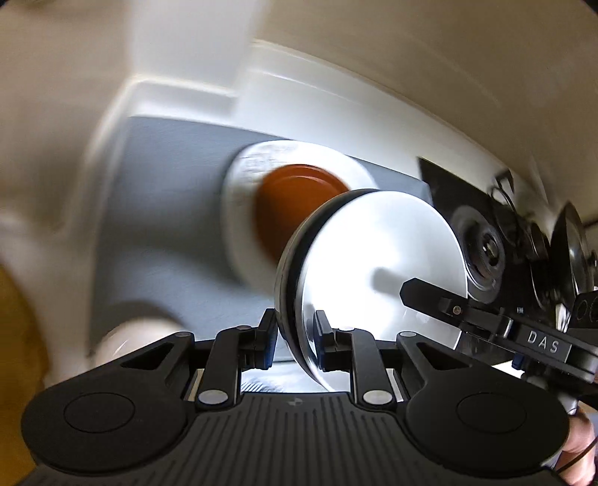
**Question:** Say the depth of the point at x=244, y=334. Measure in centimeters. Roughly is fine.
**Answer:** I'd estimate 10 cm.

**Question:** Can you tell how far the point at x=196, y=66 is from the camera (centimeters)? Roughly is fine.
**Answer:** Looks like 29 cm.

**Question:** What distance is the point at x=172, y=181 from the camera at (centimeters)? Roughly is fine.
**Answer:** Estimated at 32 cm.

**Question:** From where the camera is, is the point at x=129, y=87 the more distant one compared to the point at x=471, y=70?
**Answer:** nope

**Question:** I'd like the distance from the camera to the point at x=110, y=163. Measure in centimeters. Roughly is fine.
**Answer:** 28 cm.

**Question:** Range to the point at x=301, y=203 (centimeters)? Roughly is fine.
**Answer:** The depth is 36 cm.

